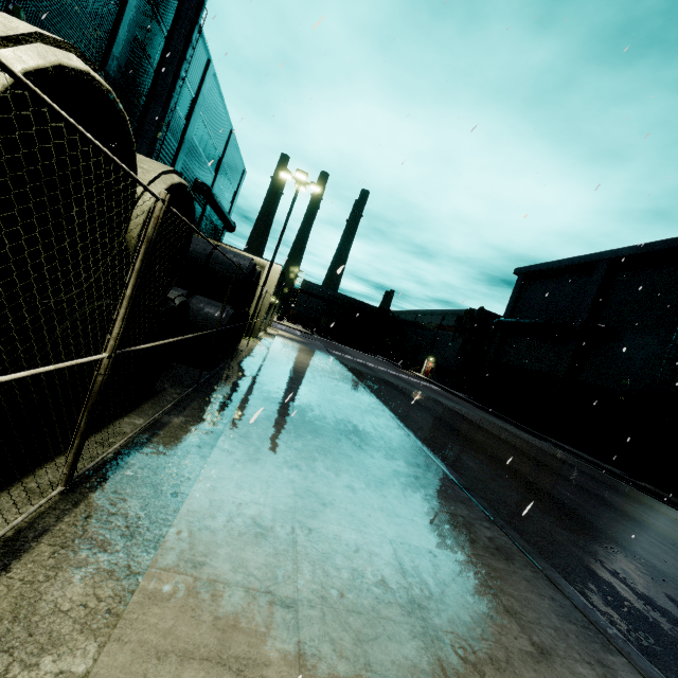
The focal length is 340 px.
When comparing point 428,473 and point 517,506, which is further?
point 517,506

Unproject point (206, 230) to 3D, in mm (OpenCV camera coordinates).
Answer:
(-12231, -9990, 31188)

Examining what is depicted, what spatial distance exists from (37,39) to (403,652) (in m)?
5.09

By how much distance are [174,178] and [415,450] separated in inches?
311

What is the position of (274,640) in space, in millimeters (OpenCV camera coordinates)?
(-470, 2209, 2484)

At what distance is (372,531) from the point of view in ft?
14.4

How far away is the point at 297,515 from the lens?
4.13m

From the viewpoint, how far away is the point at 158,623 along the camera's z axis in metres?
2.31

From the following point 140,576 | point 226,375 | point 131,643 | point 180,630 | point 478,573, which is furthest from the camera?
point 226,375

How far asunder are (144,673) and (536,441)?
26098 mm

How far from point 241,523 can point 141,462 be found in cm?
169

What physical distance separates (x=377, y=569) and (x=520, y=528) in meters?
4.89

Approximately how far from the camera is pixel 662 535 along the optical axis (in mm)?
10430

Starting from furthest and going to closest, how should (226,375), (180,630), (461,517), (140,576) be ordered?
1. (226,375)
2. (461,517)
3. (140,576)
4. (180,630)

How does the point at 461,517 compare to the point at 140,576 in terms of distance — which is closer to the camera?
the point at 140,576

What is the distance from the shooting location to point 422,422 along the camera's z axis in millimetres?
14812

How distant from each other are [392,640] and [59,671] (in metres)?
2.34

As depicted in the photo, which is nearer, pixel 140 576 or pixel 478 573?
pixel 140 576

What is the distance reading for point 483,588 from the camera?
4016 mm

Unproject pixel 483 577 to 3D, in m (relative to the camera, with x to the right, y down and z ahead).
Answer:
(1.81, 2.98, 4.23)

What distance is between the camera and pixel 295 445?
248 inches

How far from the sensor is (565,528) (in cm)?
794

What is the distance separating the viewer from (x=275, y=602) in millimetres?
2809
